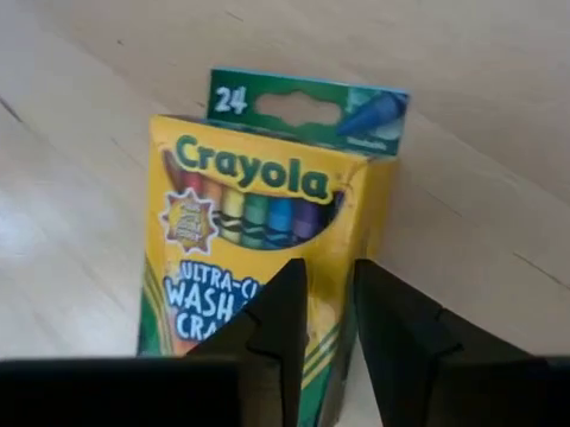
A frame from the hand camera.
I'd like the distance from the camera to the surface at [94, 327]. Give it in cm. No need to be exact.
~18cm.
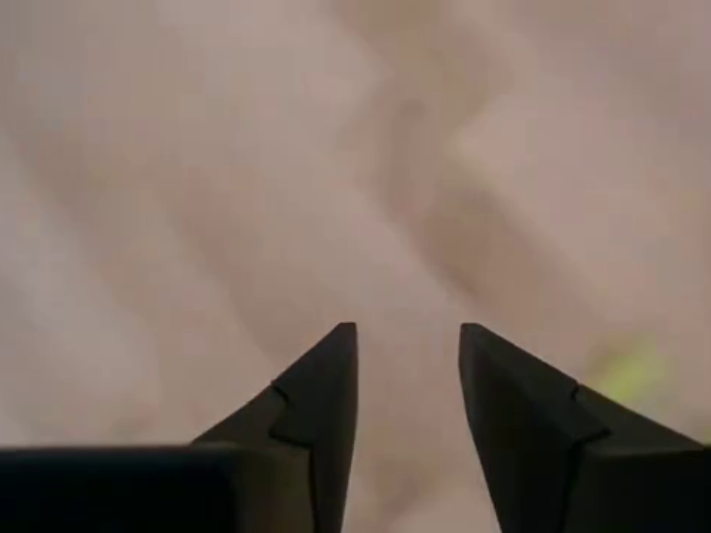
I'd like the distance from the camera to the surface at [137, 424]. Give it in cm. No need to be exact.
~26cm.
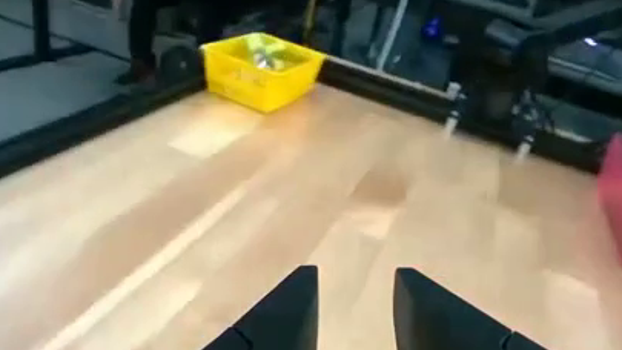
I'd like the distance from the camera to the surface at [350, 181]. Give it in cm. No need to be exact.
~51cm.
